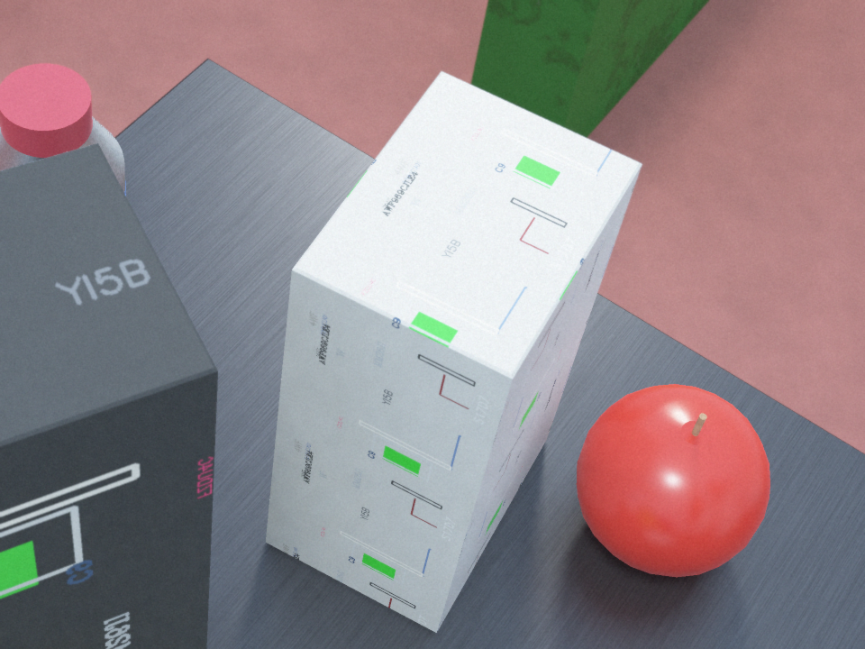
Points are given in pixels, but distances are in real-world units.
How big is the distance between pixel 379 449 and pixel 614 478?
96 millimetres

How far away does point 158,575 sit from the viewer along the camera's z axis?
0.442 meters

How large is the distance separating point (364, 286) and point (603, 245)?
3.28 inches

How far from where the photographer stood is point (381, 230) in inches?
17.97

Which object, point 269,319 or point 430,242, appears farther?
point 269,319

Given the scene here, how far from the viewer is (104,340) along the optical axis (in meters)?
0.376

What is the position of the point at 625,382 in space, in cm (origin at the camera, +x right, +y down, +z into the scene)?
(7.4, 2.2, 63.0)

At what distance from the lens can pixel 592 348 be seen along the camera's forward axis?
63.8 cm

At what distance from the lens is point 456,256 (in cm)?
45.4

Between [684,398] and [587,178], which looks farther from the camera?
[684,398]

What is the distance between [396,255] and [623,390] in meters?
0.200

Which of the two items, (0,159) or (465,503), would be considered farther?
(0,159)

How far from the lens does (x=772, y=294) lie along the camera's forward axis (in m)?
1.741

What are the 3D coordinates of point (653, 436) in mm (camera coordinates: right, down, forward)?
(74, 37, 544)

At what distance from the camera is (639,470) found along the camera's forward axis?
21.31 inches

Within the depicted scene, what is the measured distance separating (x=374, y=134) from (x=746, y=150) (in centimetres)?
42.6

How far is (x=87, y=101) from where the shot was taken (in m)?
0.533
